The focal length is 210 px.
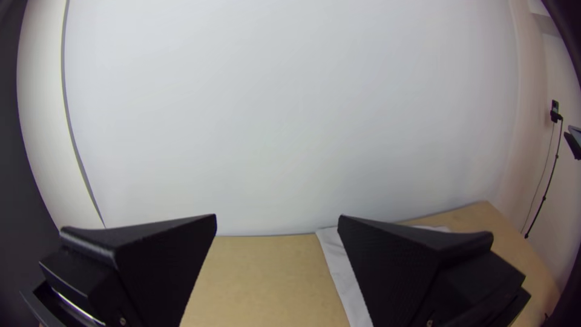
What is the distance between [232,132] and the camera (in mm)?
454

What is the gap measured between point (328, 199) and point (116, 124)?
1.983 ft

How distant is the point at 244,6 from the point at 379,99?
368 mm

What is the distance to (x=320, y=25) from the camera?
363 mm

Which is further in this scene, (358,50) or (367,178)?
(367,178)

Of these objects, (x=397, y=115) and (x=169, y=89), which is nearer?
(x=169, y=89)

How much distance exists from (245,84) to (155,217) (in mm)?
461

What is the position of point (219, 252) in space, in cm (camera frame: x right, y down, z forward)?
(-15.5, 23.3, 51.2)

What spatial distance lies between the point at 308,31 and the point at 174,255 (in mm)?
450

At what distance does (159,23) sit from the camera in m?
0.33

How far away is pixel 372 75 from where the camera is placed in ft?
1.36

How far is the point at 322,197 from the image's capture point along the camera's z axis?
1.781 ft

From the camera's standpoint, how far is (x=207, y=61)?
0.38 meters

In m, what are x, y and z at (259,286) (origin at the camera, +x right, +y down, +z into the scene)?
(-0.039, 0.272, 0.415)

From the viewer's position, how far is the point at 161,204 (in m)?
0.52

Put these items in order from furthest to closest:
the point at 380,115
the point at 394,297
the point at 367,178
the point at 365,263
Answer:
1. the point at 367,178
2. the point at 380,115
3. the point at 365,263
4. the point at 394,297

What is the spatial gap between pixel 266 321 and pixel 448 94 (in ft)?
2.44

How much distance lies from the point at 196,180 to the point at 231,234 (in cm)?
19.5

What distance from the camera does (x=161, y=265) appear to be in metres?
0.05

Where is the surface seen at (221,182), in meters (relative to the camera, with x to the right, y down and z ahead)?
(-0.139, 0.041, 0.505)

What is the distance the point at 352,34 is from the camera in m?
0.37

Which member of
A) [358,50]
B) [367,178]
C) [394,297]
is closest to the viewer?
[394,297]

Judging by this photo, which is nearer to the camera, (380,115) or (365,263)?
(365,263)
